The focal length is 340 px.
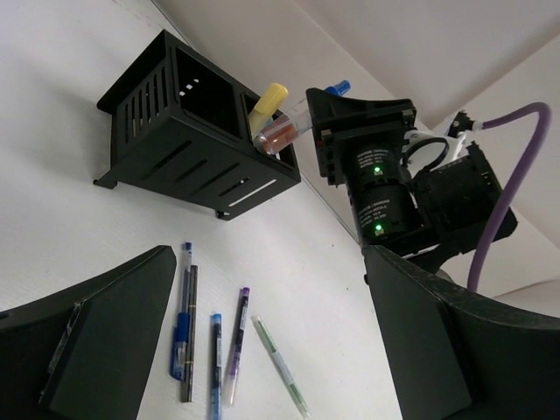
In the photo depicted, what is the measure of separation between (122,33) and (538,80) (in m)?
0.643

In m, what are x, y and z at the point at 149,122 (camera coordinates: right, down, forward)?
(-0.123, -0.086, 0.315)

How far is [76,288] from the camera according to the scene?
0.096 m

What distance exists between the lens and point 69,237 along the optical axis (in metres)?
0.302

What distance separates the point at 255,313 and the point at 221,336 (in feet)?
0.226

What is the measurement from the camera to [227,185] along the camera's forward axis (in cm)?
38.8

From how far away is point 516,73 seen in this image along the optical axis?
0.557 m

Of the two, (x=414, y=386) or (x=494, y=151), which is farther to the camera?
(x=494, y=151)

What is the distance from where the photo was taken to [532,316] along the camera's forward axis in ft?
0.233

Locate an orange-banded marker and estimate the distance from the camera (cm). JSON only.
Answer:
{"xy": [280, 136], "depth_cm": 40.3}

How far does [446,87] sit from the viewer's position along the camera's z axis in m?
0.595

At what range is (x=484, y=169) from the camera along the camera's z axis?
0.833ft

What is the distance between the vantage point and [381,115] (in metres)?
0.328

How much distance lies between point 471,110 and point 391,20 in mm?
214

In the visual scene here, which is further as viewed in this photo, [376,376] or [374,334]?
[374,334]

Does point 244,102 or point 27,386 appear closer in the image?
point 27,386

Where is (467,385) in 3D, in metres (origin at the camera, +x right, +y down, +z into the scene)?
(0.037, 0.034, 0.068)

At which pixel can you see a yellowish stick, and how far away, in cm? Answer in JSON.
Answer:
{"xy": [268, 99], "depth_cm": 39.4}

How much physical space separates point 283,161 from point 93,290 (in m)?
0.345
